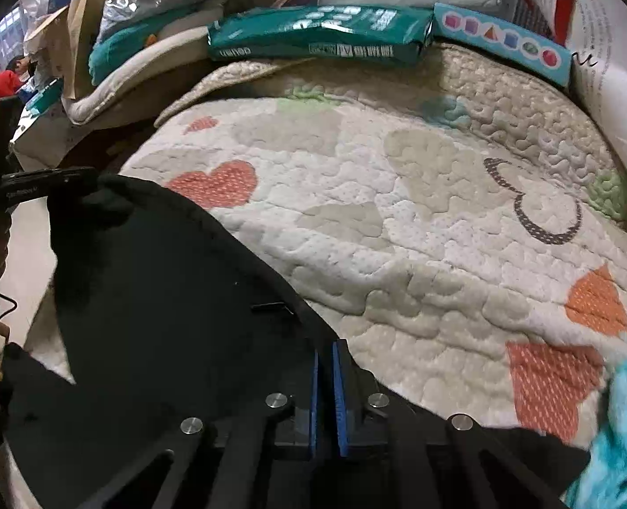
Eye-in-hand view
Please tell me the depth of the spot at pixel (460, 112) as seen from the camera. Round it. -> 25 cm.
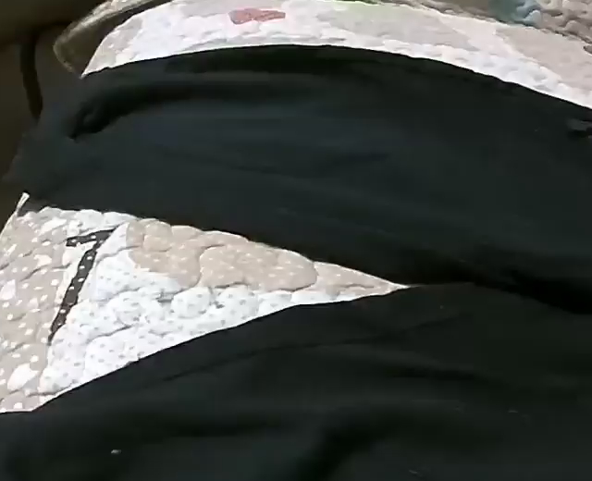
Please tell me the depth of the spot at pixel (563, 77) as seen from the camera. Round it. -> 43 cm.
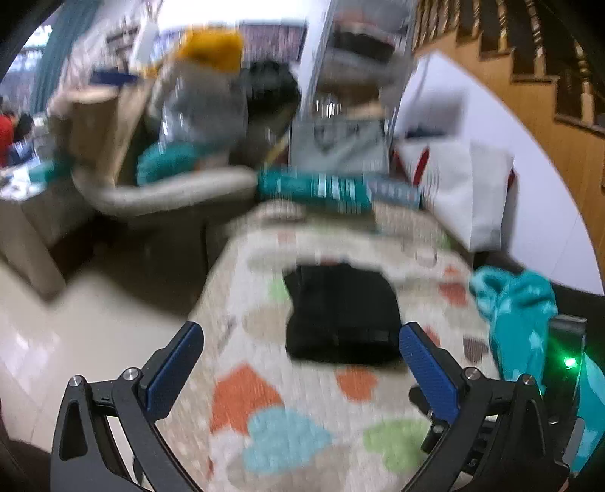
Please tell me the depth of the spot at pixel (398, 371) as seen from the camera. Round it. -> 29 cm.
